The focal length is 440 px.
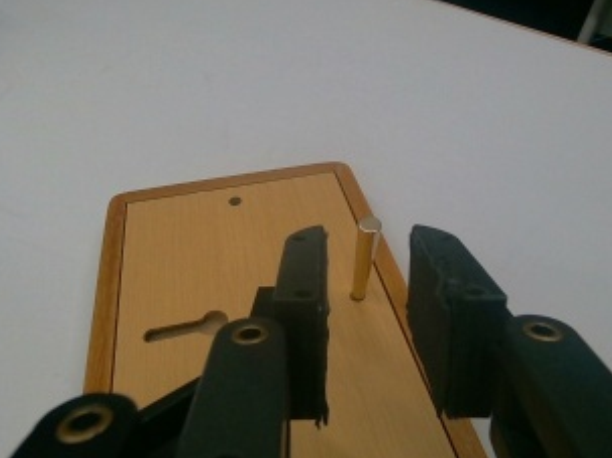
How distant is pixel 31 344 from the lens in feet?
0.611

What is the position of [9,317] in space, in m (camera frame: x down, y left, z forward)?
(0.038, 0.128, 0.195)

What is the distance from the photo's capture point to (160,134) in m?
0.288

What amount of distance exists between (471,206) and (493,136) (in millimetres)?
78

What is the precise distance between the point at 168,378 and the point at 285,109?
0.677 feet

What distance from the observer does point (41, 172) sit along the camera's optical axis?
0.262m

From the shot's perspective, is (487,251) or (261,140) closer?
(487,251)

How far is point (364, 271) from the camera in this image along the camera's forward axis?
160mm

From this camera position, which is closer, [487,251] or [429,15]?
[487,251]

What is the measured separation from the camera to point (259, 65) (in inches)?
13.90

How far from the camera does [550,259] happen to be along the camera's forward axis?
220 millimetres

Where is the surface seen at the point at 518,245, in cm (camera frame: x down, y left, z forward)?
(0.9, -11.3, 22.6)

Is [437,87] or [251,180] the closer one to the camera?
[251,180]

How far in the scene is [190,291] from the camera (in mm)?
181

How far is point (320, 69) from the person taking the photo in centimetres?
35.0

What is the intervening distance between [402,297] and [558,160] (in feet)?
0.584

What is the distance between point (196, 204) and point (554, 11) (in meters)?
1.736

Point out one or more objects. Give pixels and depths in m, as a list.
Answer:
- upright peg [366, 257]: 0.154 m
